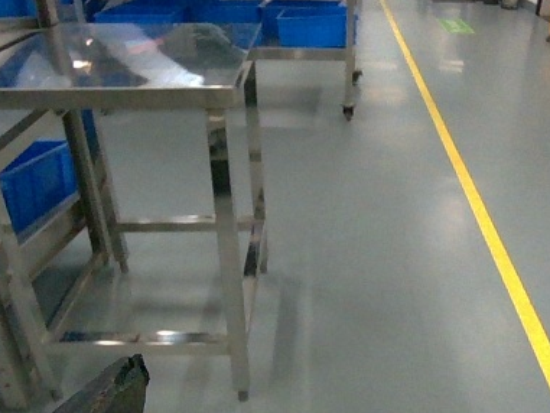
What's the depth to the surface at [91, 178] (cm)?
About 178.6 centimeters.

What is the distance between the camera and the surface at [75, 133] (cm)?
172.4 centimeters, roughly.

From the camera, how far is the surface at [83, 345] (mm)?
That's 1342 millimeters.

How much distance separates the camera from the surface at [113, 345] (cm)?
133.1 centimeters.

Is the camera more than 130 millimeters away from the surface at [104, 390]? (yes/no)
no

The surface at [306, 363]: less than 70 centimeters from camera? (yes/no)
no

